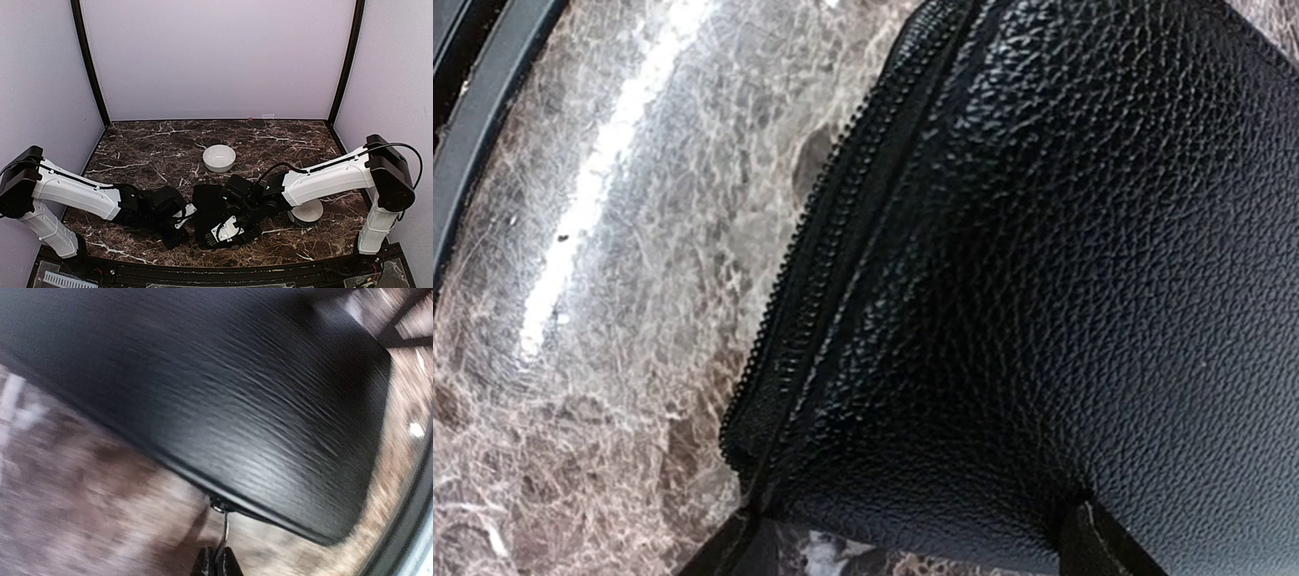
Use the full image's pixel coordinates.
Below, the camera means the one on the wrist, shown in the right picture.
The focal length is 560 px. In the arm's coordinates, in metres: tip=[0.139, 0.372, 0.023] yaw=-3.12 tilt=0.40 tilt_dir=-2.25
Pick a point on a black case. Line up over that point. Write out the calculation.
Black case: at (1143, 267)
Going straight down, the gripper lands at: (919, 532)
Error right in the picture ≈ 0.030 m
Error up in the picture ≈ 0.051 m
Picture right, in the arm's axes = (cos(yaw), sin(yaw)) = (cos(-3.12), sin(-3.12)) = (-1.000, -0.022)
Picture up, in the arm's axes = (-sin(yaw), cos(yaw)) = (0.022, -1.000)
Move = error right × picture right + error up × picture up = 0.030 × (-1.000, -0.022) + 0.051 × (0.022, -1.000) = (-0.029, -0.052) m
Target = tip + move = (0.139, 0.372) + (-0.029, -0.052) = (0.110, 0.320) m
Length of the move = √((-0.029)² + (-0.052)²) = 0.060 m
Lined up before the move (within 0.02 m)? 0.060 ≥ 0.02, so no
